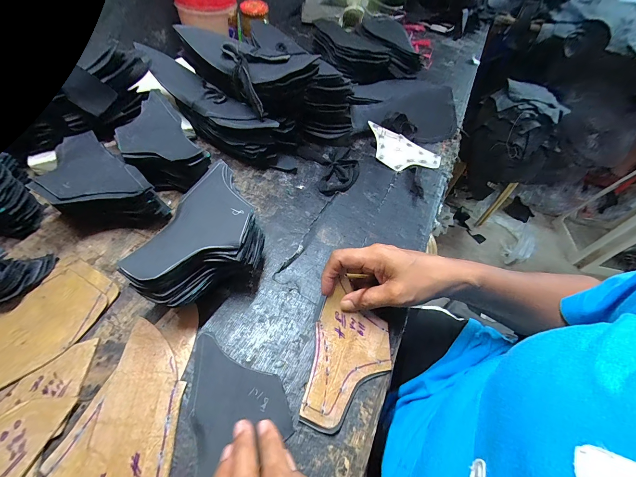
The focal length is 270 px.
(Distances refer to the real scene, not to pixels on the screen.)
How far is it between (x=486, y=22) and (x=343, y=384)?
140.0 centimetres

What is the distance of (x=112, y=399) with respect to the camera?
23.2 centimetres

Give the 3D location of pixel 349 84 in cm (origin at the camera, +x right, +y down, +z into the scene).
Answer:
(5.2, -25.3, 44.2)

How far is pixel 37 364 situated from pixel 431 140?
2.051ft

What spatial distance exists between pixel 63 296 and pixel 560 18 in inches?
66.49

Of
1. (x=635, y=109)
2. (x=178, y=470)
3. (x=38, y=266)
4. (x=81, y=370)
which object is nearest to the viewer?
(x=178, y=470)

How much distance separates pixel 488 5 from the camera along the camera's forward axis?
3.322 feet

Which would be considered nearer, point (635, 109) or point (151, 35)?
point (151, 35)

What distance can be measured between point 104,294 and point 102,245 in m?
0.077

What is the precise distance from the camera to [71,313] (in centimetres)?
27.1

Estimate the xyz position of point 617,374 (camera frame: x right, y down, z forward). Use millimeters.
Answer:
(165, 75, 148)

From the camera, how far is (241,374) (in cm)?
25.1

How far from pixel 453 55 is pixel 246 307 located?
952mm

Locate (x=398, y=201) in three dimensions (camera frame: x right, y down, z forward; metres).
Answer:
(0.125, -0.057, 0.417)

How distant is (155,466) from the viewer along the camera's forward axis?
20.9 cm

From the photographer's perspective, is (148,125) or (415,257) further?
(148,125)

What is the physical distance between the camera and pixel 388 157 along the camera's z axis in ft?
1.532

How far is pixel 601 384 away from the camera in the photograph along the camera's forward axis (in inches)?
5.86

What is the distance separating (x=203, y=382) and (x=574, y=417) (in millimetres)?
265

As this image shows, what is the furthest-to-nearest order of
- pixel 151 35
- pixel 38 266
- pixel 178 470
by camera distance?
pixel 151 35 > pixel 38 266 > pixel 178 470

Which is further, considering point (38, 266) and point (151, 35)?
point (151, 35)

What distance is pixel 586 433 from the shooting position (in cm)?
13.6

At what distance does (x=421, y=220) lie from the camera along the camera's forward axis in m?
0.395
